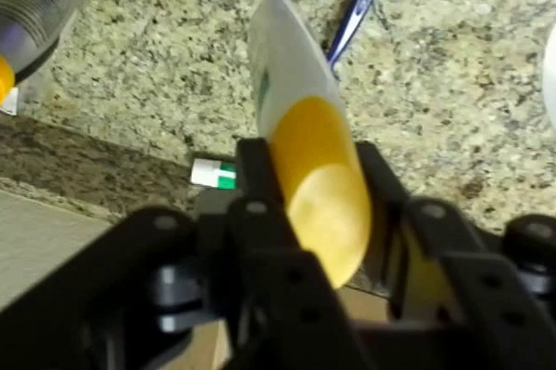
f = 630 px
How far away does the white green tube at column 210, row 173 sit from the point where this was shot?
About 0.572 m.

